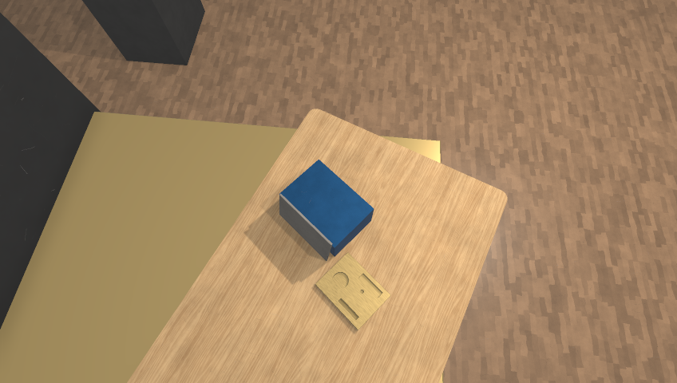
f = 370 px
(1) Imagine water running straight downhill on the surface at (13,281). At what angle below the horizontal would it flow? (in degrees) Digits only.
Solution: 90
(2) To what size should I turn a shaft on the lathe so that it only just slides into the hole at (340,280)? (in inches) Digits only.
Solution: 1.2
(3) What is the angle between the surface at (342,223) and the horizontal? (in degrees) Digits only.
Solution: 0
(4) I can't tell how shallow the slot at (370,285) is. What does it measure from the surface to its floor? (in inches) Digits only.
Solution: 0.2
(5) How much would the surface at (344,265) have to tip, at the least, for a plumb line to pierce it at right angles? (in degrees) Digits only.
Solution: 0
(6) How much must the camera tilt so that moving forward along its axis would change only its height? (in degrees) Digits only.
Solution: 23
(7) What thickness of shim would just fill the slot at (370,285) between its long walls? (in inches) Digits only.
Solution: 0.5
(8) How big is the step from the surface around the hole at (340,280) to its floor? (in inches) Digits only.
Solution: 0.2
